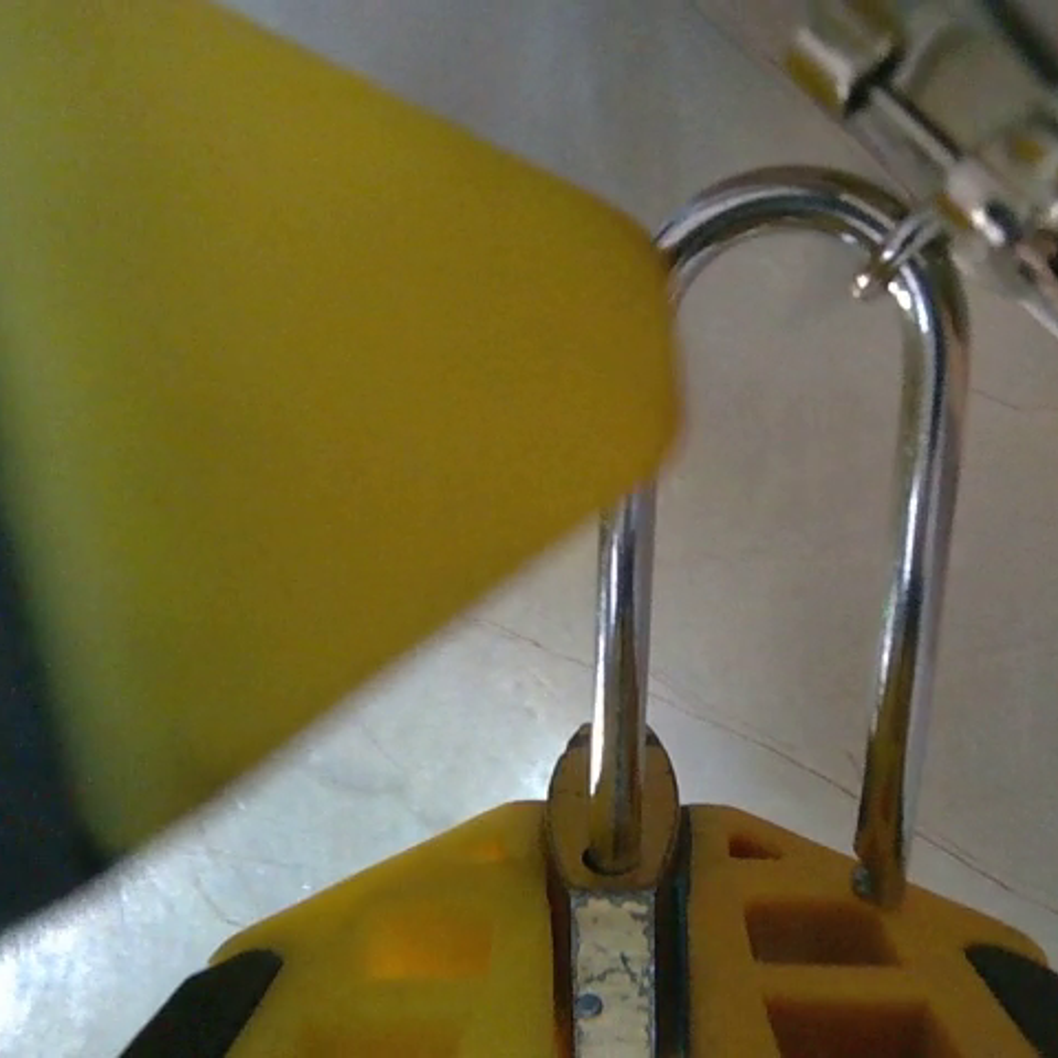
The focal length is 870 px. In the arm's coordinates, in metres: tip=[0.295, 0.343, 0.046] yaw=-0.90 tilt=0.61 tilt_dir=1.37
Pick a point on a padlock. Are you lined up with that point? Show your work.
Padlock: pixel (616, 981)
Spot straight below the gripper: (710, 779)
Error right in the picture ≈ 0.008 m (measured in the arm's xy plane; from this camera angle, the point appears left of the landing spot)
Error up in the picture ≈ -0.003 m
Picture right, in the arm's axes = (cos(yaw), sin(yaw)) = (cos(-0.90), sin(-0.90)) = (0.622, -0.783)
Picture up, in the arm's axes = (-sin(yaw), cos(yaw)) = (0.783, 0.622)
Move = error right × picture right + error up × picture up = 0.008 × (0.622, -0.783) + (-0.003) × (0.783, 0.622) = (0.003, -0.008) m
New position = tip + move = (0.295, 0.343) + (0.003, -0.008) = (0.298, 0.335) m
Length of the move = √(0.003² + (-0.008)²) = 0.009 m
Lined up (within 0.02 m)? 0.009 < 0.02, so yes
